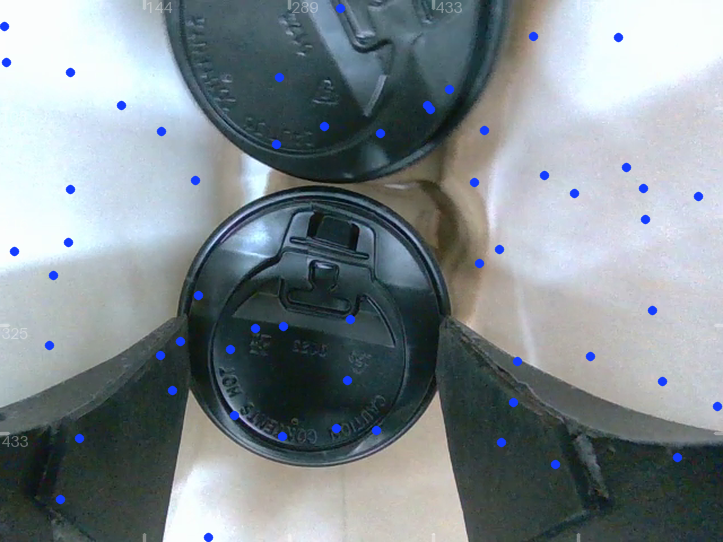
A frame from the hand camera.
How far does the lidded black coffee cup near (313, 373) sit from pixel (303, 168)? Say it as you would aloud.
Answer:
Fifty-nine millimetres.
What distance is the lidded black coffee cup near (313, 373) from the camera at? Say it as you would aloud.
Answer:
One hundred forty-four millimetres.
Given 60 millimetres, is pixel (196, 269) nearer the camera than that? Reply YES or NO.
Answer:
NO.
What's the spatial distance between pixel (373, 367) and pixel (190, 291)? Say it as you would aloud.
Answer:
Fifty-seven millimetres.
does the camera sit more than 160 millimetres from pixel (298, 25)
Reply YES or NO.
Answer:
NO.
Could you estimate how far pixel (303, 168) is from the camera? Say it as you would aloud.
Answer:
One hundred thirty-four millimetres.
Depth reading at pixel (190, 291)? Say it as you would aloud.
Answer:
One hundred thirty-six millimetres.
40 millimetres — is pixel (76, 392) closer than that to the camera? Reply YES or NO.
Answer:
NO.
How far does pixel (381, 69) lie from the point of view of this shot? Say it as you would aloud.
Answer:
One hundred nineteen millimetres.
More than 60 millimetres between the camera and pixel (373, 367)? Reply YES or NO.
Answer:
YES.
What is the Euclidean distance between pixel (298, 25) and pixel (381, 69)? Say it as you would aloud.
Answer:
Twenty-two millimetres.
